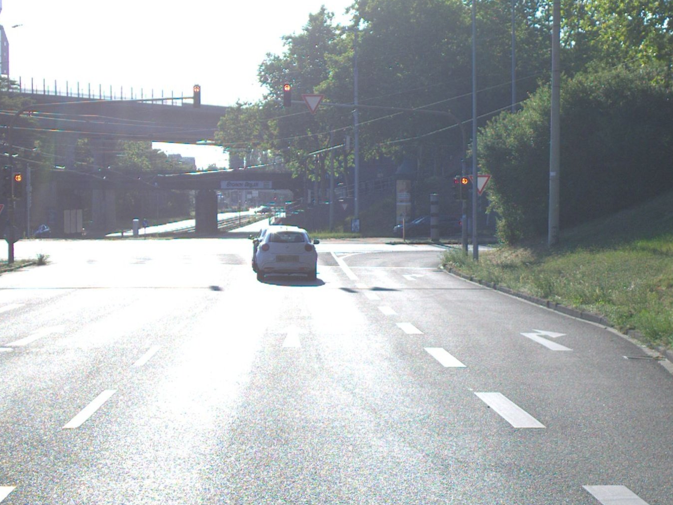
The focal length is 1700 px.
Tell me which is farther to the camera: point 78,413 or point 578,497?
point 78,413

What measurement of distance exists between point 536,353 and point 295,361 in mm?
3358

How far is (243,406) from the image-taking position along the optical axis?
47.0ft

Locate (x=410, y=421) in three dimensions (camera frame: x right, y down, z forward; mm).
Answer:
(584, 1320, 13368)

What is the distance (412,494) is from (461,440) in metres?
2.61

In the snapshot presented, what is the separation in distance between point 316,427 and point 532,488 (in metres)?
3.18

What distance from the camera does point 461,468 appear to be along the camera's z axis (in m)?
10.9

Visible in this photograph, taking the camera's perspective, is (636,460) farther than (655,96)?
No

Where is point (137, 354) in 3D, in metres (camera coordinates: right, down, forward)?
(-2.32, 1.19, 19.82)

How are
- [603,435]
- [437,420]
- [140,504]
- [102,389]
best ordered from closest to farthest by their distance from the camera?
[140,504]
[603,435]
[437,420]
[102,389]

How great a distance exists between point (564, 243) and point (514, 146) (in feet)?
29.0

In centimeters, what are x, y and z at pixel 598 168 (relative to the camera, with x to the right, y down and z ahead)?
(943, -301, 6144)

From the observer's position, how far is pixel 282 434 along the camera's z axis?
12.4 m

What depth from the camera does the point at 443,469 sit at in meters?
10.7

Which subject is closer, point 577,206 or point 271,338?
point 271,338

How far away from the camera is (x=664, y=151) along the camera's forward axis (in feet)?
199

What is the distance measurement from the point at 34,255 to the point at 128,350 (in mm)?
39260

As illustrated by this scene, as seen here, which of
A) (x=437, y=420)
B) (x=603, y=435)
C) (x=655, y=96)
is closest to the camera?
(x=603, y=435)

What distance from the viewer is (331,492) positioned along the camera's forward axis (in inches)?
383

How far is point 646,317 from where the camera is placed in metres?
27.4

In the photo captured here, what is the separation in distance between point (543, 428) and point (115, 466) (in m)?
3.71

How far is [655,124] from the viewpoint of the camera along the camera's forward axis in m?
59.6

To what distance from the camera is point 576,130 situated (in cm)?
6244
